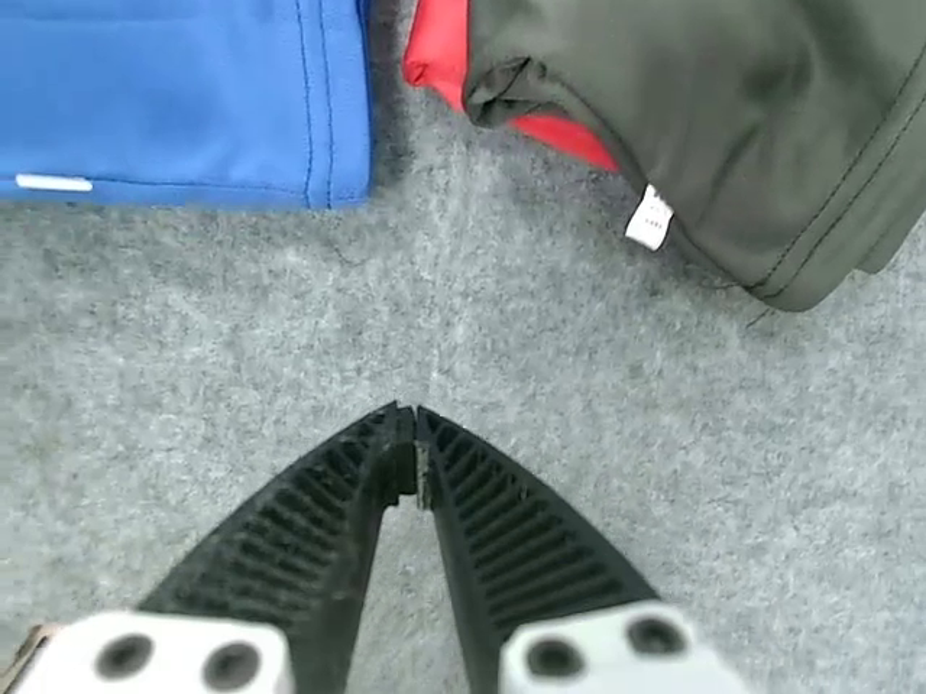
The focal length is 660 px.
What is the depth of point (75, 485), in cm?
19.3
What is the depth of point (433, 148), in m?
0.204
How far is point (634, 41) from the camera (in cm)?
15.2
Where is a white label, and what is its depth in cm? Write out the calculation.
Position in the image: (647, 227)
Edges: (640, 244), (662, 200)
Size in the image = √((662 − 640)² + (244 − 200)²) = 49 px
Physical size ≈ 1.3 cm
Depth = focal length × physical size / size in the image = 660 × 1.3 / 49 = 17.5 cm
